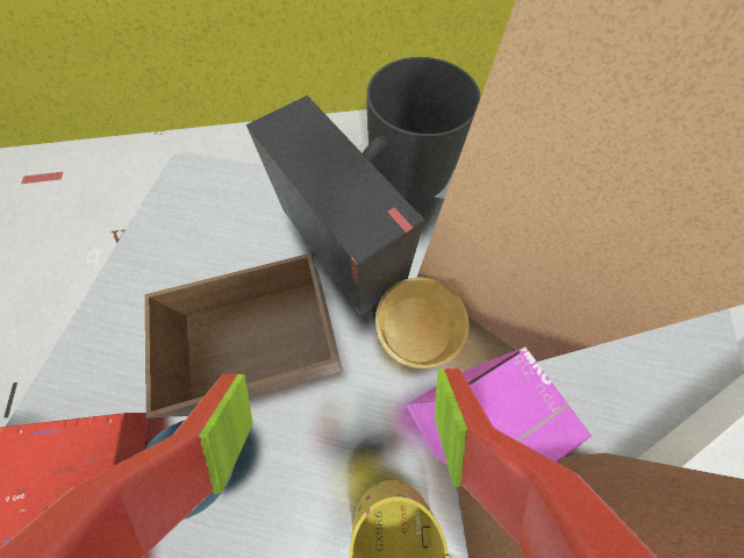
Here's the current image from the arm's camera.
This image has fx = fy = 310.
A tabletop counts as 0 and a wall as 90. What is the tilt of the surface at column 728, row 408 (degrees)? 90°
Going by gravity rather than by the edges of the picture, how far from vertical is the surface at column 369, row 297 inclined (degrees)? 0°
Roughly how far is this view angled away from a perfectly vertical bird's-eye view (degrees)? 23°
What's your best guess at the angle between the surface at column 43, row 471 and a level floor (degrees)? 0°
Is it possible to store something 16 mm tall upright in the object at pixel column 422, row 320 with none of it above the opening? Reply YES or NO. YES
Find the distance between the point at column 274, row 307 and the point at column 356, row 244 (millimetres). 126 mm
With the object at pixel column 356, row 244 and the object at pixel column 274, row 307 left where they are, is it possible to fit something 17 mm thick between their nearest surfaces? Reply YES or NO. NO
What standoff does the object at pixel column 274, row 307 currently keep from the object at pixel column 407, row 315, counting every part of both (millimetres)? 34 mm
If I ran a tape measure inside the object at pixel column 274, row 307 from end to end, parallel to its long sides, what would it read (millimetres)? 115 mm
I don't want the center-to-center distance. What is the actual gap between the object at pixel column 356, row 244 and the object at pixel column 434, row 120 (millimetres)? 9 mm
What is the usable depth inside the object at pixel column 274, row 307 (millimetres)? 49 mm
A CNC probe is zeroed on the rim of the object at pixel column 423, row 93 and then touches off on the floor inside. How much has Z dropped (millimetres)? 84 mm
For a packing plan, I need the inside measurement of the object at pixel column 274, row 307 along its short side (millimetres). 78 mm
